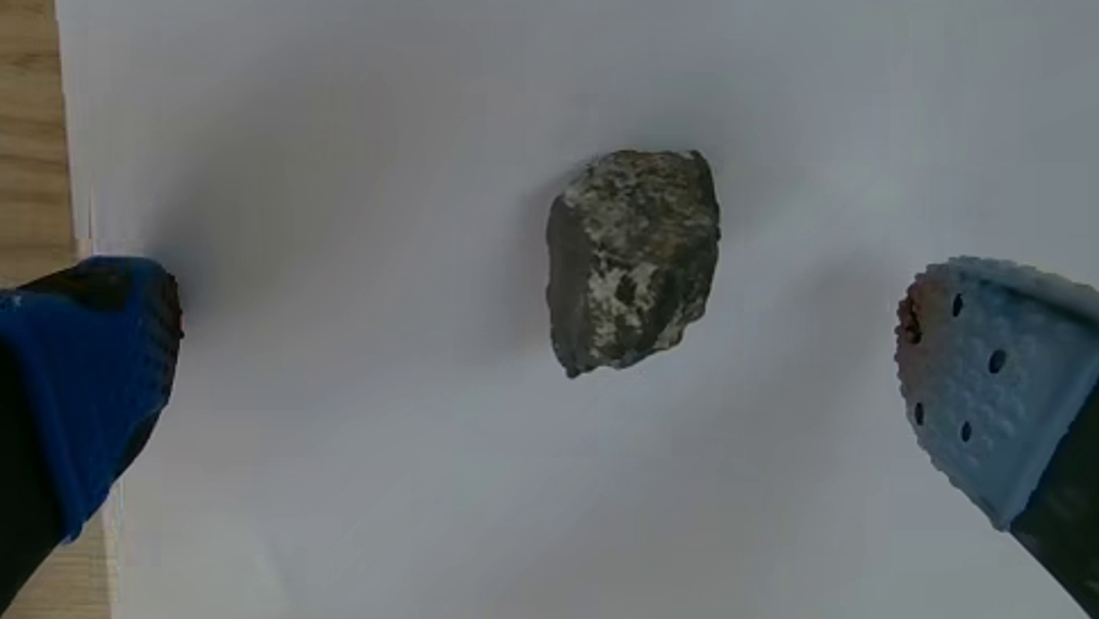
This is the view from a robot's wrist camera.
Which one is more in the foreground, the grey-brown speckled mineral at (x=631, y=230) or the white sheet at (x=440, y=581)? Use a full sentence. In the comparison between the grey-brown speckled mineral at (x=631, y=230) and the white sheet at (x=440, y=581), the closer to the camera is the grey-brown speckled mineral.
the grey-brown speckled mineral at (x=631, y=230) how wide
[centimeters] Tell me briefly. The grey-brown speckled mineral at (x=631, y=230) is roughly 2.0 cm across.
Next, the distance between the white sheet at (x=440, y=581) and the grey-brown speckled mineral at (x=631, y=230). [centimeters] Use a full sentence. The straight-line distance between the white sheet at (x=440, y=581) and the grey-brown speckled mineral at (x=631, y=230) is 7.3 cm.
